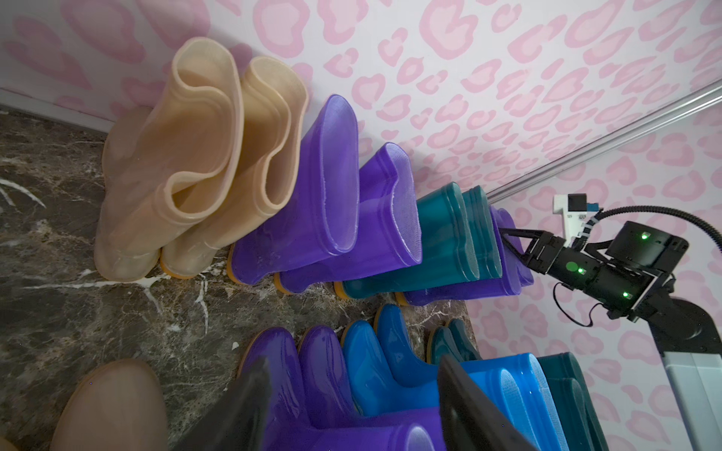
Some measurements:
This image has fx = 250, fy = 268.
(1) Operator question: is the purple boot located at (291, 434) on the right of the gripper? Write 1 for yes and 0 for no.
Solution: 0
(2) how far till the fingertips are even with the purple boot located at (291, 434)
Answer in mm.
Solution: 96 mm
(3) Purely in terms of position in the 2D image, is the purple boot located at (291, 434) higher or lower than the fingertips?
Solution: lower
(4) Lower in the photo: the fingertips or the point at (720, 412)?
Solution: the point at (720, 412)
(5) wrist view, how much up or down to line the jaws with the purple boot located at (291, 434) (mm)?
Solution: down by 248 mm
